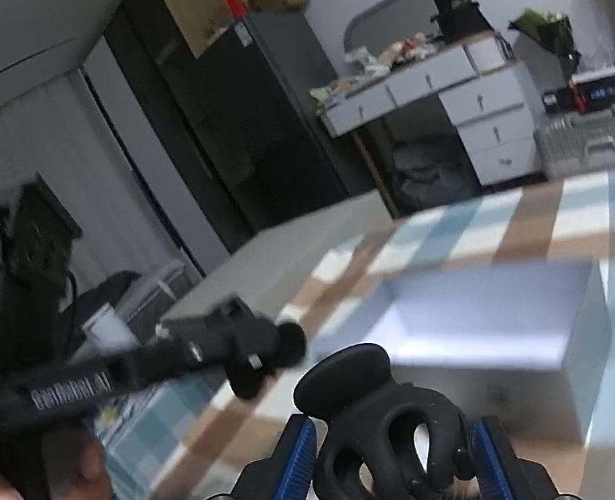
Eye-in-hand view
[request] depth of point (416, 106)
I need it in meters. Leave out the unit.
[reply] 2.12
[request] please estimate depth for point (330, 120)
I need it in meters. Leave out the unit.
[reply] 2.02
[request] Which one's further back, point (124, 304) or point (148, 246)?
[reply] point (148, 246)
[request] Report the point-to-point distance between point (124, 304) and point (330, 120). I need it in meters. Leave out the unit.
[reply] 1.36
[request] Point (168, 123) is it farther from camera than point (505, 82)? (Y/N)
[reply] Y
